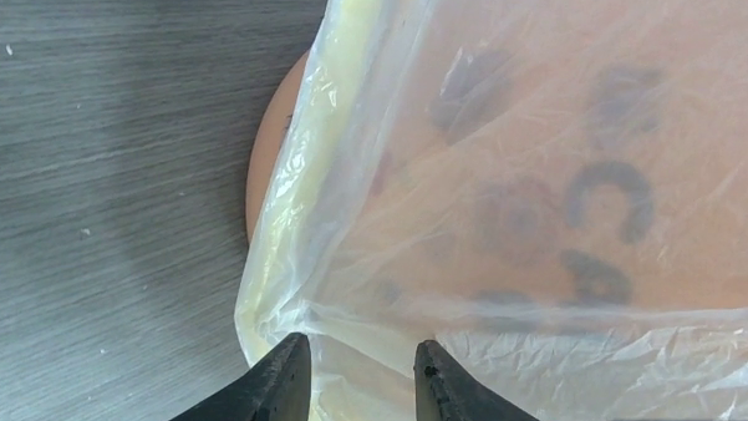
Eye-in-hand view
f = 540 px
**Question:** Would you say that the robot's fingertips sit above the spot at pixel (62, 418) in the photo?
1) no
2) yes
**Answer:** 2)

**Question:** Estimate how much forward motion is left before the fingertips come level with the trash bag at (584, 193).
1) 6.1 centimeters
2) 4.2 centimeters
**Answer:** 1)

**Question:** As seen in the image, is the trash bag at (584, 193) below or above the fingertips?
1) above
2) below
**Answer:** 1)

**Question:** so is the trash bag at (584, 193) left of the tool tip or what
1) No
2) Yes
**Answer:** 1)

